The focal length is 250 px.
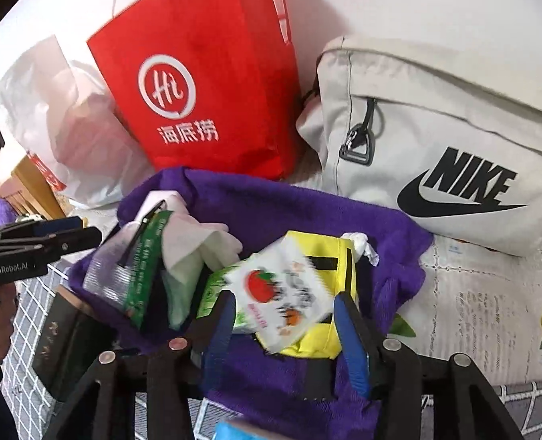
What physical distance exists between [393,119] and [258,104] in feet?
0.42

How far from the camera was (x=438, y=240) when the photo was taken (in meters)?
0.22

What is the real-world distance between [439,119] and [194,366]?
0.23 m

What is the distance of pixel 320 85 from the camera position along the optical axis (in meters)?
0.22

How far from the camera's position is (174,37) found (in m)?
0.18

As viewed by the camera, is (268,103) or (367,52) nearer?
(367,52)

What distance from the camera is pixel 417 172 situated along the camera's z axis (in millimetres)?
185

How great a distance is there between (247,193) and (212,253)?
0.10 meters

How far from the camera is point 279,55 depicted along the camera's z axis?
22.4 centimetres

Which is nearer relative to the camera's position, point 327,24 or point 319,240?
point 319,240

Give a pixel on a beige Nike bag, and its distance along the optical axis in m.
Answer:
[440, 153], 0.169 m

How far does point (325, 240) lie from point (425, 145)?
122mm

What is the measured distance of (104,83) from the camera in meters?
0.35

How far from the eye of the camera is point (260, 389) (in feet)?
0.53

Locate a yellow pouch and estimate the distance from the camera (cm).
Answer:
(323, 272), 19.1 cm

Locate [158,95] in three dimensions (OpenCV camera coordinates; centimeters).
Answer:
(-13.3, -14.7, 24.2)

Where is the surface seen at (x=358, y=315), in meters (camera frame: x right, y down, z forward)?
(0.035, 0.038, 0.090)

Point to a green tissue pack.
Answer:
(216, 294)

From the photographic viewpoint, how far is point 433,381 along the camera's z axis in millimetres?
55
